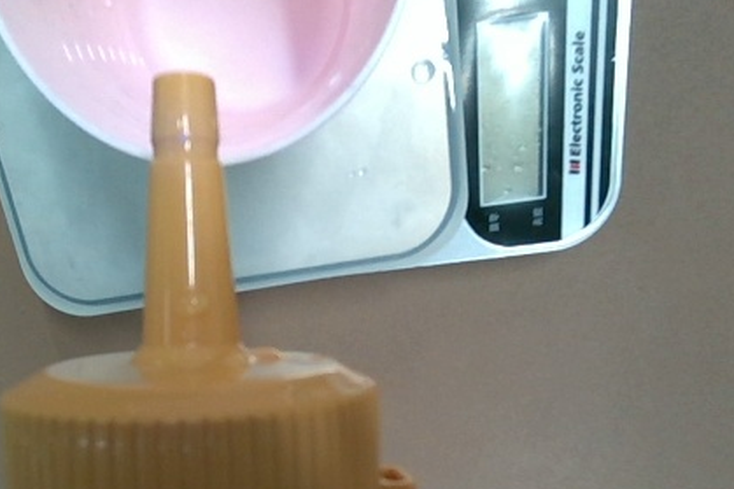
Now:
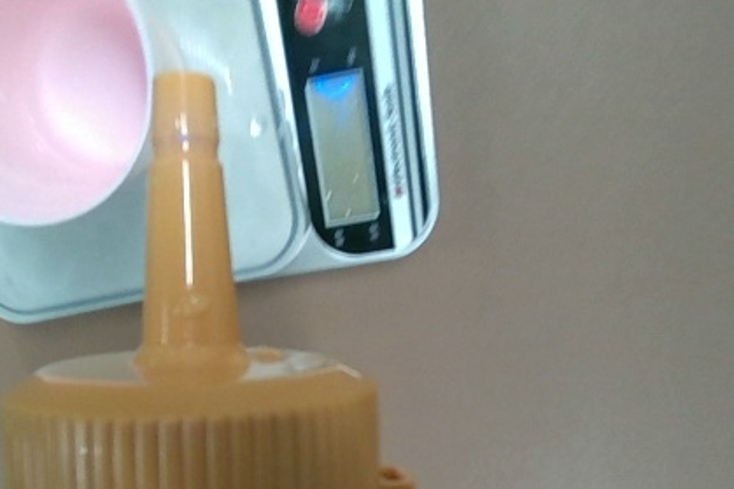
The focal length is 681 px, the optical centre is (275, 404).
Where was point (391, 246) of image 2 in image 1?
[556, 235]
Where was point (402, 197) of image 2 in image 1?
[577, 174]
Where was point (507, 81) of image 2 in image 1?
[706, 38]
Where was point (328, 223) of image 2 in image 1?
[483, 202]
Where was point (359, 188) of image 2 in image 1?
[525, 161]
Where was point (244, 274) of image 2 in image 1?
[376, 264]
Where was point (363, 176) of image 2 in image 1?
[532, 146]
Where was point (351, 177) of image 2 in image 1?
[518, 147]
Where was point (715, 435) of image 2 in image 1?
out of view
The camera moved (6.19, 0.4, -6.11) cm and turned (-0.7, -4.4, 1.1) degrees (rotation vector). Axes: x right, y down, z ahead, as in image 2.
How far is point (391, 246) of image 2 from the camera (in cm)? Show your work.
In image 1: (556, 235)
Lens distortion: small
Without the rotation = (556, 235) rotated by (0.7, 4.4, -1.1) degrees = (617, 214)
Parallax in x = 617 - 391 = 226 px
Pixels from centre = 617 - 275 = 342 px
Depth = (focal length * move right - pixels from centre * move ahead) / parallax = (681 * 6.19 - 342 * (-6.11)) / 226 = (4215.39 - (-2089.62)) / 226 = 6305.01 / 226 = 27.9 cm
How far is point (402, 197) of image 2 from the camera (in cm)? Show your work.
In image 1: (577, 174)
Lens distortion: small
Without the rotation = (577, 174) rotated by (0.7, 4.4, -1.1) degrees = (639, 149)
Parallax in x = 639 - 402 = 237 px
Pixels from centre = 639 - 275 = 364 px
Depth = (focal length * move right - pixels from centre * move ahead) / parallax = (681 * 6.19 - 364 * (-6.11)) / 237 = (4215.39 - (-2224.04)) / 237 = 6439.43 / 237 = 27.2 cm
